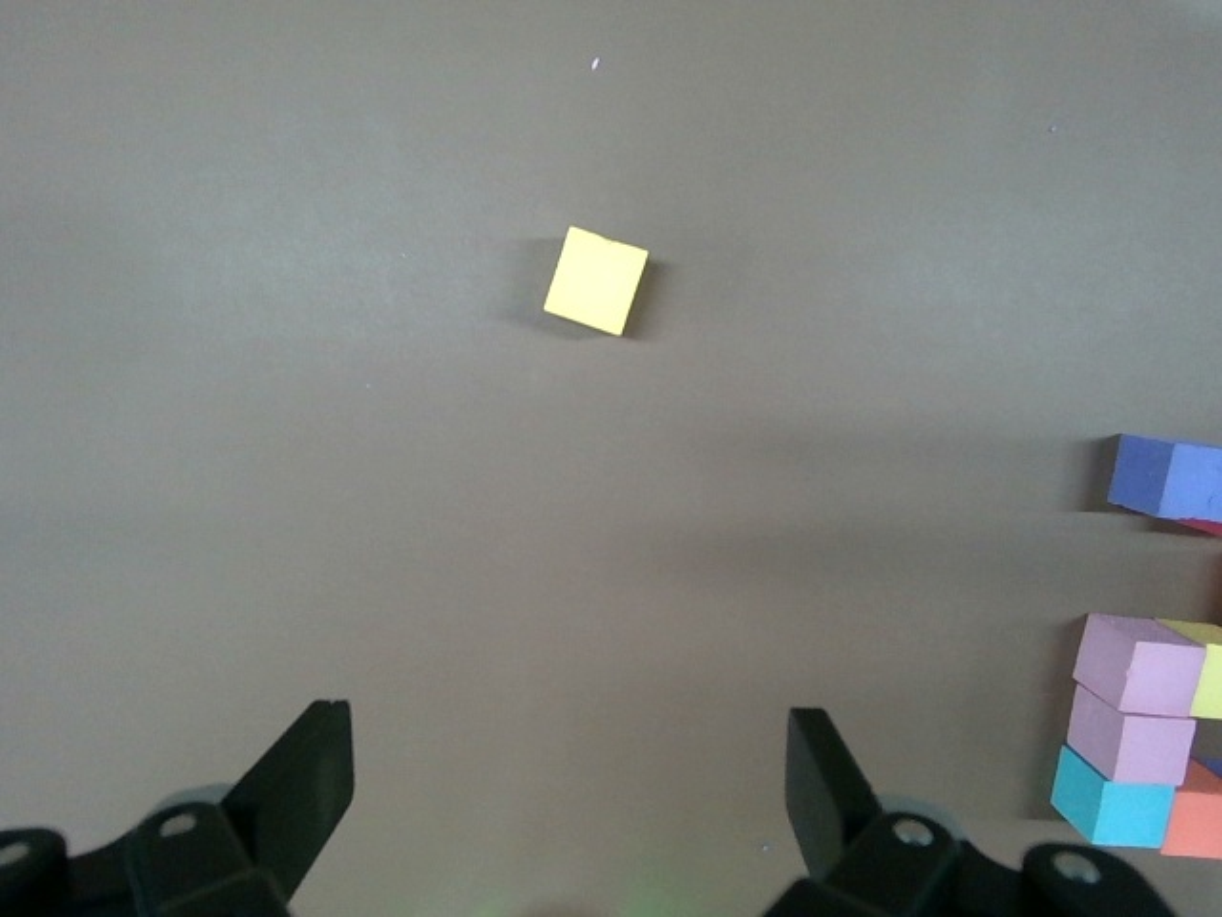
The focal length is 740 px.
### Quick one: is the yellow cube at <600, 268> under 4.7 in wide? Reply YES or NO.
YES

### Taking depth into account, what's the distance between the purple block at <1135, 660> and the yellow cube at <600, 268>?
It comes to 52.6 cm.

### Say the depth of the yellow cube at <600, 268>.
52.9 cm or so.

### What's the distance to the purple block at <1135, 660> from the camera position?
I'd estimate 59.1 cm.

